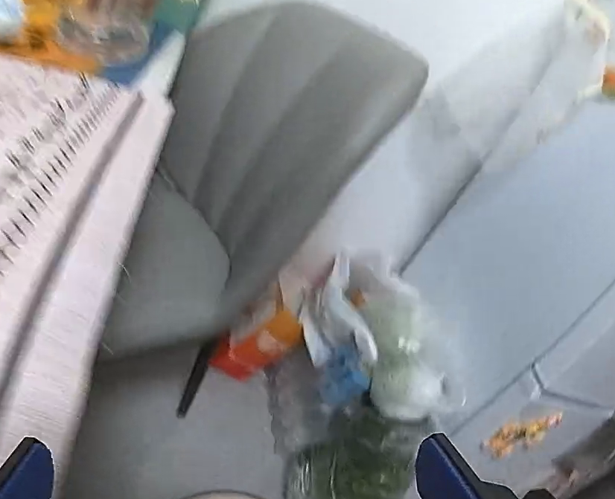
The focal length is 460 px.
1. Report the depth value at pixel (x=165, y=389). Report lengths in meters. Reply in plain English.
The depth of pixel (x=165, y=389) is 1.024 m.
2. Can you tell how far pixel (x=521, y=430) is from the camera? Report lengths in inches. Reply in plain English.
Along the camera's viewing axis, pixel (x=521, y=430) is 33.3 in out.
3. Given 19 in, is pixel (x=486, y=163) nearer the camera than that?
no
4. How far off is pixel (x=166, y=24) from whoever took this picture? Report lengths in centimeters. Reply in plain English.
In camera coordinates, pixel (x=166, y=24) has a depth of 74.8 cm.
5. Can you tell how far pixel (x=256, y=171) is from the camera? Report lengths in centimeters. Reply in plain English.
Seen from the camera, pixel (x=256, y=171) lies at a depth of 79.7 cm.
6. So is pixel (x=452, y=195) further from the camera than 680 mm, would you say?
yes
